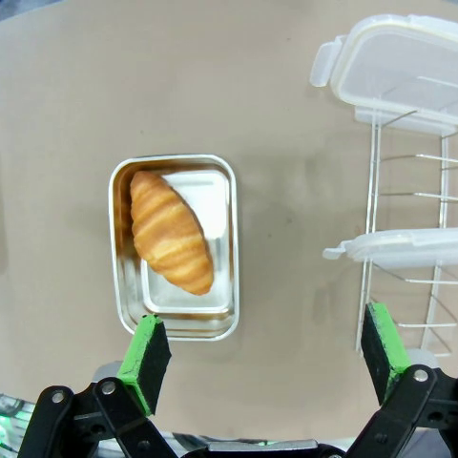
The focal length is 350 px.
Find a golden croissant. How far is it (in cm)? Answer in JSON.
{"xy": [168, 234], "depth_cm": 33.5}
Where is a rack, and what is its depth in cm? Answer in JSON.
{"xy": [442, 277], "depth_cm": 38.5}
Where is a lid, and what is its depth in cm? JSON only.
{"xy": [444, 71], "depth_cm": 24.3}
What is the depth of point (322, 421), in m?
0.42
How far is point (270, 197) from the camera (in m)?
0.38
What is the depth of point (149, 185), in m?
0.35
